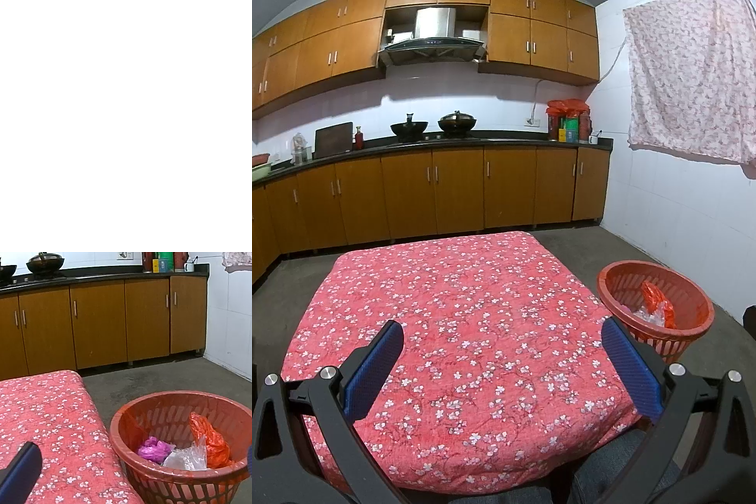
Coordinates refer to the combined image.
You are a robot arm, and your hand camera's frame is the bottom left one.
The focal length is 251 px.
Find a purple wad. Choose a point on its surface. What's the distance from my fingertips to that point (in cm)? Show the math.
Where the fingertips would meet: pixel (148, 444), depth ~ 12.9 cm
Purple wad: pixel (155, 448), depth ~ 50.4 cm
Ahead = object depth - fingertip depth = 50.4 - 12.9 = 37.5 cm
Right of the fingertips ~ 1.9 cm
Down from the fingertips ~ 11.3 cm
Straight-line distance = sqrt(ahead**2 + right**2 + down**2) = sqrt(37.5**2 + 1.9**2 + 11.3**2) = 39.2 cm
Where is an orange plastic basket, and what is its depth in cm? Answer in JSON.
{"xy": [245, 427], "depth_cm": 47.1}
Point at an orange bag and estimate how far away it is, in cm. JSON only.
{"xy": [212, 439], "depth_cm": 48.8}
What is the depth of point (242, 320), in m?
1.74
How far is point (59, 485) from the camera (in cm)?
30.1
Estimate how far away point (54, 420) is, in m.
0.46
